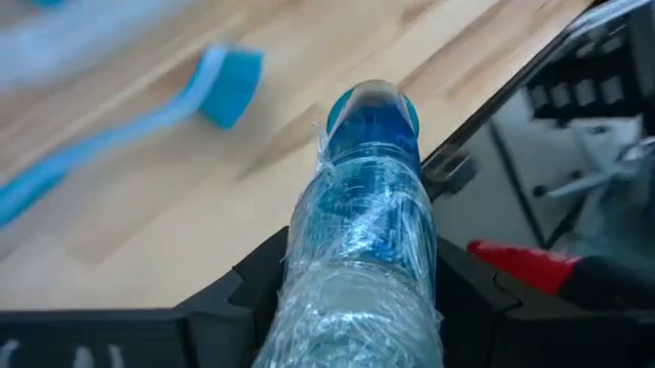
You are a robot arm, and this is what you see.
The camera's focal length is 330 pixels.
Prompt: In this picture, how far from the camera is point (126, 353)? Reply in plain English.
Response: Relative to the camera, point (126, 353) sits at a depth of 3.5 centimeters.

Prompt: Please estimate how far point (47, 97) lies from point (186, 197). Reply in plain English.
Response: Going straight from point (47, 97) to point (186, 197) covers 12.0 centimeters.

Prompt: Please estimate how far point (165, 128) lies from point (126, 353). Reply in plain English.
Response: The straight-line distance between point (165, 128) and point (126, 353) is 26.7 centimeters.

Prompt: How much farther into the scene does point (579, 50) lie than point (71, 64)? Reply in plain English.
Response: The camera's distance to point (579, 50) is greater than its distance to point (71, 64) by 33.1 centimeters.

